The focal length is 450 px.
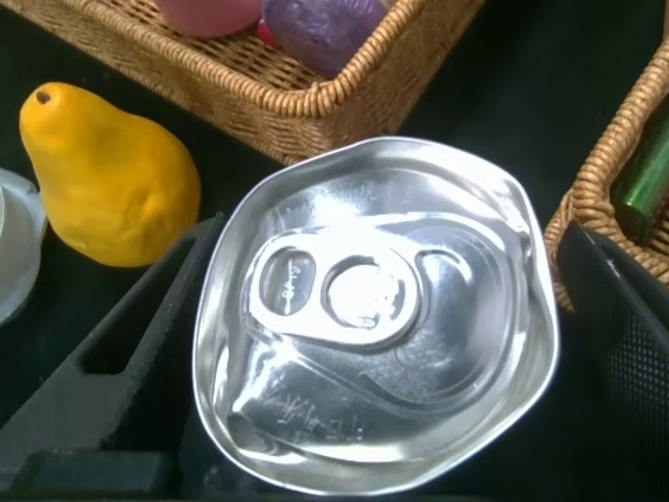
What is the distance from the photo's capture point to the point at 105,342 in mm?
87

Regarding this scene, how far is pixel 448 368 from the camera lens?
0.085m

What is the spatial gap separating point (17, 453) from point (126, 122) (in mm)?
165

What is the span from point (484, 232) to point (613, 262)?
0.036m

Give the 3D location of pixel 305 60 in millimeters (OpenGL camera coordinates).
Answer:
(-15, 100, -239)

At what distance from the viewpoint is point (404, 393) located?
85 mm

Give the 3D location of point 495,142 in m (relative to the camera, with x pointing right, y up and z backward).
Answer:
(0.082, 0.055, -0.225)

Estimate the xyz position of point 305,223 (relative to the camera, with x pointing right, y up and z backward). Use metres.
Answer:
(-0.006, 0.006, -0.103)

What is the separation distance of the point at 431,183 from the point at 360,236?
2.0cm

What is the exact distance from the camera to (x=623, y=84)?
0.219 metres

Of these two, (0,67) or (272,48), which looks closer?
(272,48)

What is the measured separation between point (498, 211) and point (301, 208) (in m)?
0.044

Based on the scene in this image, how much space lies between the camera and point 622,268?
0.329 feet

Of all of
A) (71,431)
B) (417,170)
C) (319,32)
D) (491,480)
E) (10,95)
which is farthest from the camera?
(10,95)

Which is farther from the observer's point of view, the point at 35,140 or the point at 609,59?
the point at 609,59

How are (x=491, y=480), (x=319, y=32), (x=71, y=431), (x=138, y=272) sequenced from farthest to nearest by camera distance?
(x=138, y=272) > (x=319, y=32) > (x=491, y=480) > (x=71, y=431)

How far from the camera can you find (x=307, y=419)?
8.8 cm

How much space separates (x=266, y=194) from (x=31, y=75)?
11.47 inches

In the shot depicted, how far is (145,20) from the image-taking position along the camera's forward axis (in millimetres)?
293

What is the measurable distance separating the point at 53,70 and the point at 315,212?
0.960 ft

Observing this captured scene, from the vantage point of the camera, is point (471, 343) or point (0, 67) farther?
point (0, 67)

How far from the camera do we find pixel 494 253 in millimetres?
91

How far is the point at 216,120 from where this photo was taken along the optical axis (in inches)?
9.91
